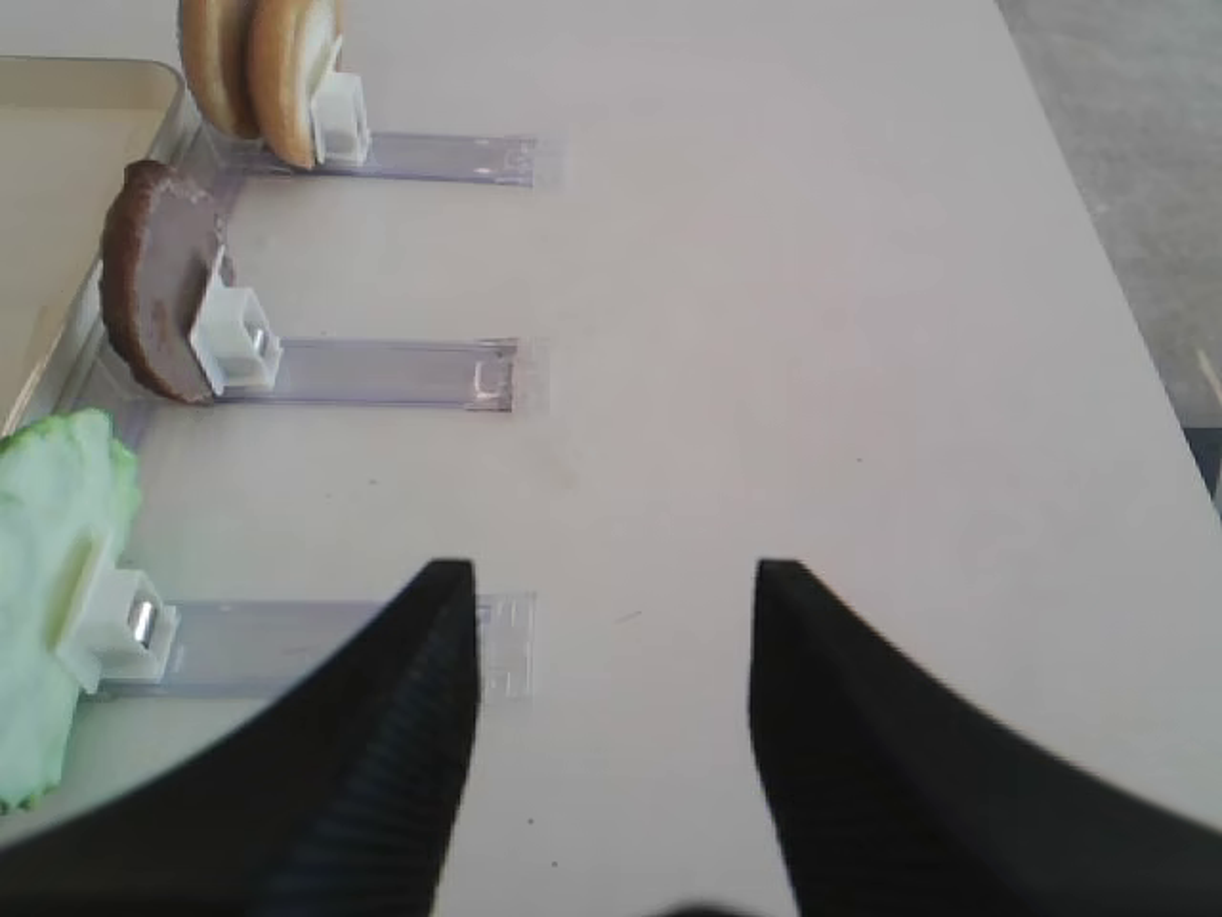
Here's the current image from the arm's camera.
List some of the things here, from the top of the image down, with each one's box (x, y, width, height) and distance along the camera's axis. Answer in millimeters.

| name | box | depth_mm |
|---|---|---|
| toy burger bun | [179, 0, 81, 139] | 405 |
| toy burger bun | [248, 0, 94, 168] | 414 |
| white plastic block | [309, 36, 61, 130] | 469 |
| beige tray | [0, 57, 195, 377] | 497 |
| clear plastic strip | [178, 126, 366, 86] | 484 |
| toy burger bun | [99, 160, 126, 245] | 337 |
| white plastic block | [189, 246, 94, 149] | 370 |
| clear plastic strip | [65, 338, 454, 111] | 407 |
| white plastic block | [55, 541, 124, 152] | 294 |
| clear plastic strip | [94, 594, 441, 105] | 328 |

